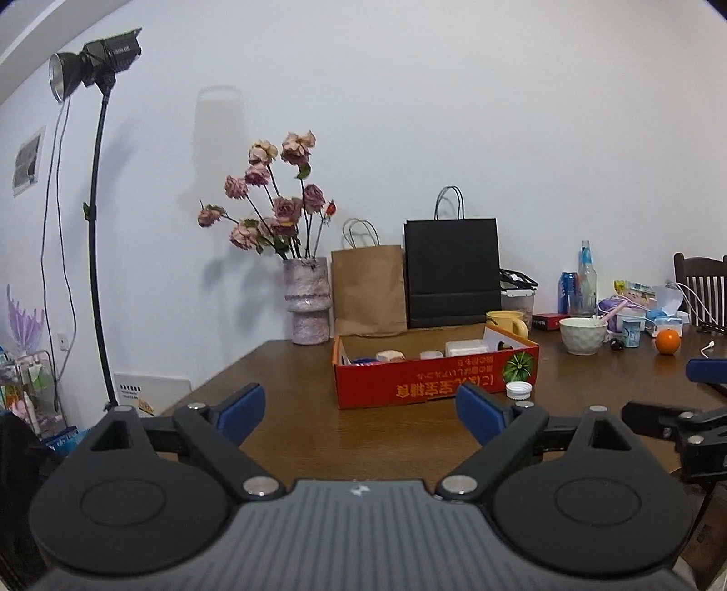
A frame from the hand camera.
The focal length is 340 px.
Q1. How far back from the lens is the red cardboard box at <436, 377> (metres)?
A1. ~0.479 metres

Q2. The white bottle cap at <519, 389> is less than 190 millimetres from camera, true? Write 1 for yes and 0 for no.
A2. 0

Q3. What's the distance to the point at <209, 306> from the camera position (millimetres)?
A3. ~1055 millimetres

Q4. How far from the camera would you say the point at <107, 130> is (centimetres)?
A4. ~101.4 centimetres

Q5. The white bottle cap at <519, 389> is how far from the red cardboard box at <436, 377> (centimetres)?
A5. ~12.8 centimetres

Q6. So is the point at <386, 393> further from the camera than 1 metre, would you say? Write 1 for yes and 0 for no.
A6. 0

